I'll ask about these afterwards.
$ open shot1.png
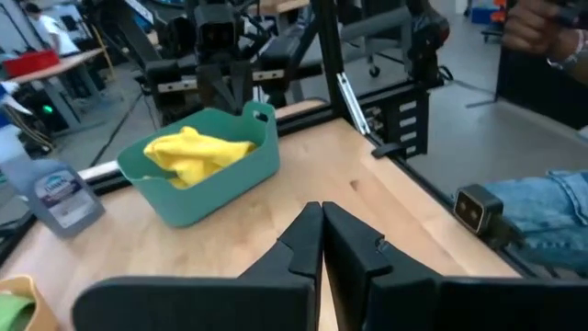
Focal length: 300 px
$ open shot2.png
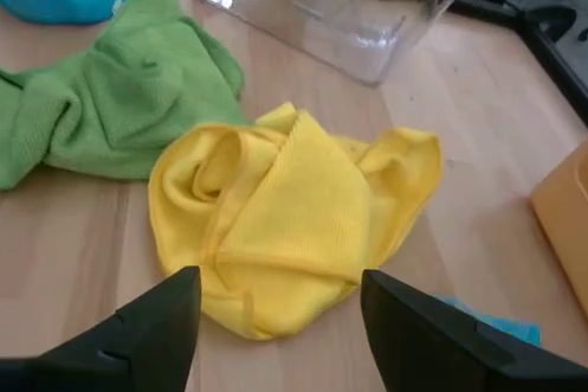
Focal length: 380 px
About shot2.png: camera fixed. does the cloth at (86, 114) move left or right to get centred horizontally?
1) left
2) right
2)

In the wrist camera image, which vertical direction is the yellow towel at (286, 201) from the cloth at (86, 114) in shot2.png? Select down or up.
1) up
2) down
2)

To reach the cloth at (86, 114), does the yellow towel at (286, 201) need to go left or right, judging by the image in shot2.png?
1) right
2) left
2)

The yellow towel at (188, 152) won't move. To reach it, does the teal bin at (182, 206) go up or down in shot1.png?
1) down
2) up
2)

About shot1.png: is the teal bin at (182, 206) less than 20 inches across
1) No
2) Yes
2)

